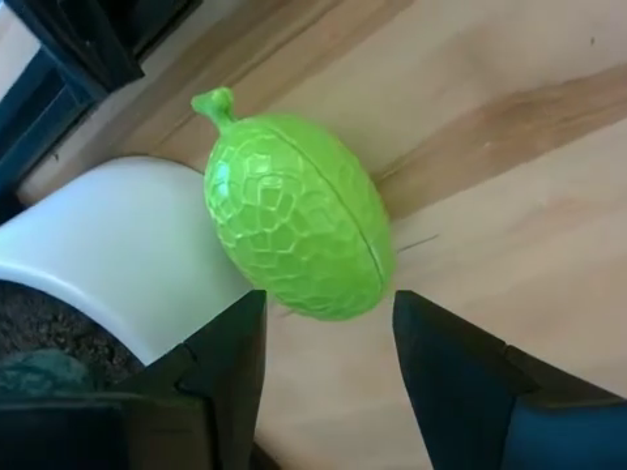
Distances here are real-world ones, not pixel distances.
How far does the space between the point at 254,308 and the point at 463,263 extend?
0.292 feet

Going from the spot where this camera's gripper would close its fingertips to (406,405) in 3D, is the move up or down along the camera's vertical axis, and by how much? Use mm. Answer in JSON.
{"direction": "down", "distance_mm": 60}

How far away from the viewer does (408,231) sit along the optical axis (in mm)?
151

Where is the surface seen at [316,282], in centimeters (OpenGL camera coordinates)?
(0.1, -1.3, -11.8)

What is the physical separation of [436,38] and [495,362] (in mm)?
90

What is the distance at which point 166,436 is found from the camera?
43 millimetres

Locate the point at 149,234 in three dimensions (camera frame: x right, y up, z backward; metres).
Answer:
(-0.049, 0.000, -0.125)

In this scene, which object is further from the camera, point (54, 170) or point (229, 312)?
point (54, 170)

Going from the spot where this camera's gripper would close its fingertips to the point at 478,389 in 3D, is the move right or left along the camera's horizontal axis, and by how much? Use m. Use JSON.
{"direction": "right", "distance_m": 0.020}

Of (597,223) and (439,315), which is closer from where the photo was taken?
(439,315)

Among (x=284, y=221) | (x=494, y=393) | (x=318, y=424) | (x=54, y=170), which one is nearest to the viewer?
(x=494, y=393)

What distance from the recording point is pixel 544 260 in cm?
14.4

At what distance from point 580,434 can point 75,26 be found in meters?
0.141

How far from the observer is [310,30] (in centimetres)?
12.5

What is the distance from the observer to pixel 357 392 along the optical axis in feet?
0.661

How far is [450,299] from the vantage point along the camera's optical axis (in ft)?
0.530

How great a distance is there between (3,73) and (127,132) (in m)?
0.055

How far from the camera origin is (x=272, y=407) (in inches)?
8.83

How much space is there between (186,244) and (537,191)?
0.361 feet

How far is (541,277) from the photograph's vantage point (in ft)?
0.484

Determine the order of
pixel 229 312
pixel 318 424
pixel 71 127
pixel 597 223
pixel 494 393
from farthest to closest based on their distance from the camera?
pixel 318 424, pixel 71 127, pixel 597 223, pixel 229 312, pixel 494 393

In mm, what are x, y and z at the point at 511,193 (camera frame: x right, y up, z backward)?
(62, 13, -135)

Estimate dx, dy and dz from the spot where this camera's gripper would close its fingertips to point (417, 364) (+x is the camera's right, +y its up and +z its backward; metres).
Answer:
(0.016, -0.008, 0.019)

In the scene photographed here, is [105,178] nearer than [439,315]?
No

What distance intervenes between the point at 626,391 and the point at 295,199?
0.151 metres

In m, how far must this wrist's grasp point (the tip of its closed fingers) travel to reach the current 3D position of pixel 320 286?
0.011

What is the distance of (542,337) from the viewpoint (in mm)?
160
